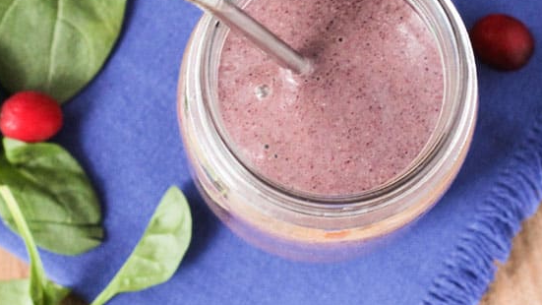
How far into the scene is the cranberry @ <502, 41>, counting from the camera? Report lengths in inches. No need to be exact. Answer: Maybe 25 in.
How far does the camera sit from the pink smoothie @ <340, 91>? Report lengths in inches. No need to be exact. Answer: The pink smoothie @ <340, 91> sits about 23 in away.
